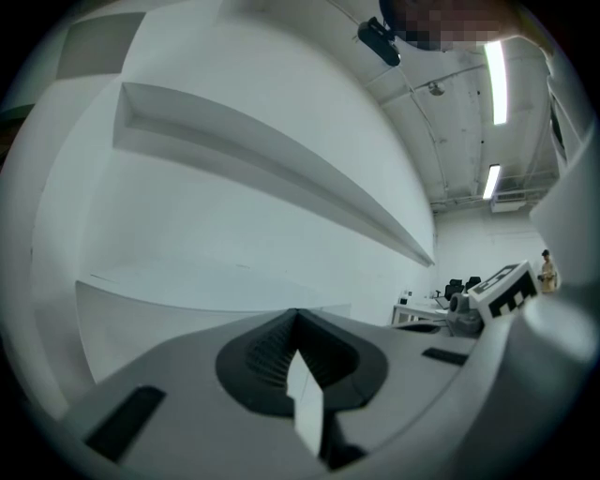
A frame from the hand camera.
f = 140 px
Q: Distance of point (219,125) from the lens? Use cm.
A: About 36.7 cm.
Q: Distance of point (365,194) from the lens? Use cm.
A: About 70.8 cm.
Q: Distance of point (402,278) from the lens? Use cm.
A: About 149.8 cm.
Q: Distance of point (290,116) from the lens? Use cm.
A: About 41.5 cm.
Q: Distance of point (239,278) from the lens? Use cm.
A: About 46.0 cm.
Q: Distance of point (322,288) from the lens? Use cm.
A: About 68.1 cm.
